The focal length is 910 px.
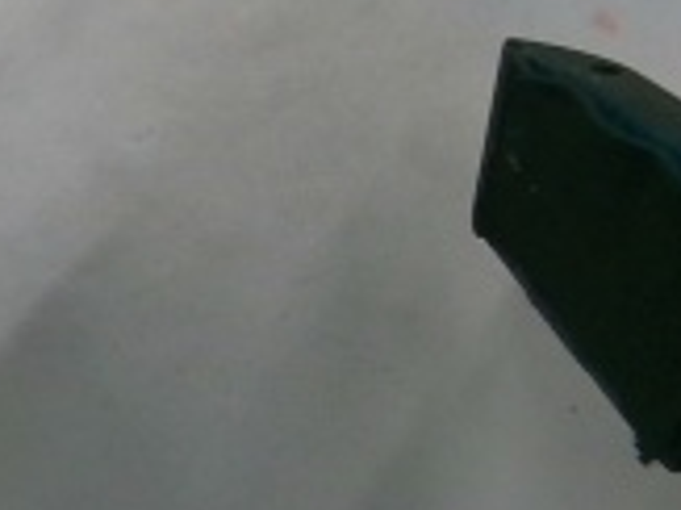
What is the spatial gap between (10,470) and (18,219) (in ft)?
0.111

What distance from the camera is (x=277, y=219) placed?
0.124 meters

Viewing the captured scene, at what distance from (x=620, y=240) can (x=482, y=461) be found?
1.40 inches

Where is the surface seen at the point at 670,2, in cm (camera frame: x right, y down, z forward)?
(4.6, -3.7, 14.1)

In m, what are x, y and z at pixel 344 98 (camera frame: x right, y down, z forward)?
(0.000, -0.022, 0.132)

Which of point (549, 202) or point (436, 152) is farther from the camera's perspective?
point (436, 152)

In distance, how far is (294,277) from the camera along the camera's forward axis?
121mm

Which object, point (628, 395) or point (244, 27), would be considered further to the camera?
point (244, 27)

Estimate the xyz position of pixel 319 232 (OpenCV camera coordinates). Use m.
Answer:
(-0.003, -0.003, 0.124)

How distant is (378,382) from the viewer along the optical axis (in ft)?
0.384

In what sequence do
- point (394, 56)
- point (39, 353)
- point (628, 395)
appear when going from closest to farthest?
point (628, 395) < point (39, 353) < point (394, 56)

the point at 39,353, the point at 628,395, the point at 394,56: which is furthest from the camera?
the point at 394,56

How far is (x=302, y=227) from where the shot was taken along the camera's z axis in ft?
0.406

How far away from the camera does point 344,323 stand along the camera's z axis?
0.392ft

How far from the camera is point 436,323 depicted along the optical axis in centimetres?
12.1

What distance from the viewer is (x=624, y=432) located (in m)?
0.118

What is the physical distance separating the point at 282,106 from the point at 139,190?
0.078ft

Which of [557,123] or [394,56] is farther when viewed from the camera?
[394,56]

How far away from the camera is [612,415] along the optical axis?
0.118 m

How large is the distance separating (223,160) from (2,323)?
0.038 m

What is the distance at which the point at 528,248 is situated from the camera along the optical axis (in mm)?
105
